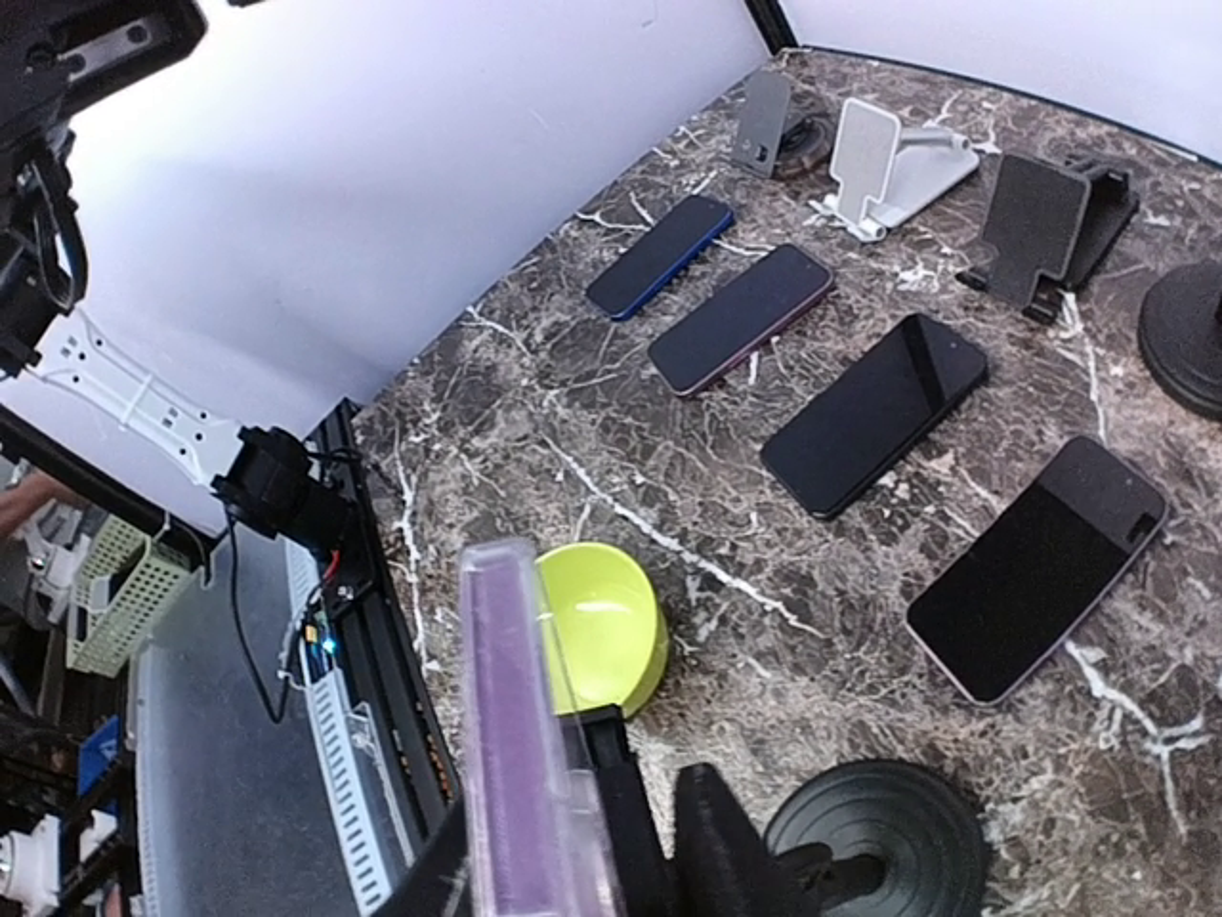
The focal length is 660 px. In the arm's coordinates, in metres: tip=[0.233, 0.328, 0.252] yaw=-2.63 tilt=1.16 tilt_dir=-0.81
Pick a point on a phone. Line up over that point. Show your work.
Phone: pixel (871, 421)
Where the gripper would land: (849, 832)
Offset right in the image ≈ 0.055 m
Offset up in the image ≈ 0.223 m
Image right, in the arm's axes = (cos(yaw), sin(yaw)) = (cos(-2.63), sin(-2.63)) = (-0.872, -0.490)
Image up, in the arm's axes = (-sin(yaw), cos(yaw)) = (0.490, -0.872)
Move = offset right × image right + offset up × image up = 0.055 × (-0.872, -0.490) + 0.223 × (0.490, -0.872) = (0.061, -0.221) m
Target = tip + move = (0.233, 0.328) + (0.061, -0.221) = (0.294, 0.107) m
Length of the move = √(0.061² + (-0.221)²) = 0.229 m
Lined up before the move (within 0.02 m)? 0.229 ≥ 0.02, so no
